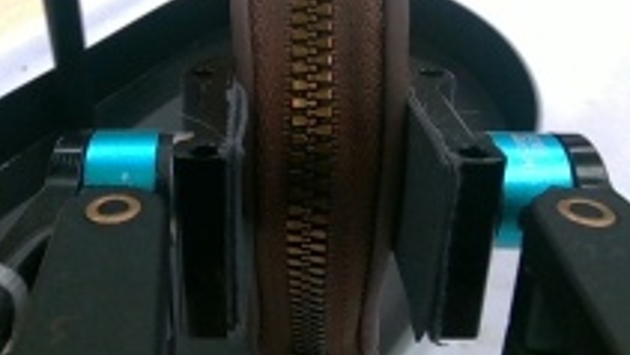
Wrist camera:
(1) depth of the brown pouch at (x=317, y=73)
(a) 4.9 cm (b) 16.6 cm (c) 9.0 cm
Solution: c
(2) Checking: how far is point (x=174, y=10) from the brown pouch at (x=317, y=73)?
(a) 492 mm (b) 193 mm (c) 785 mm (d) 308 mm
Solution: b
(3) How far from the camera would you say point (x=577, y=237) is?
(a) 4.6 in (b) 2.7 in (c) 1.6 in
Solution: b
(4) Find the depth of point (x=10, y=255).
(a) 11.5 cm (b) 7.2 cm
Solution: b
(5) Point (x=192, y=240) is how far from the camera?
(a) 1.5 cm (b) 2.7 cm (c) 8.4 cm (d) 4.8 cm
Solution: c
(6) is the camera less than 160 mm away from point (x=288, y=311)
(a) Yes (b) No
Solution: a
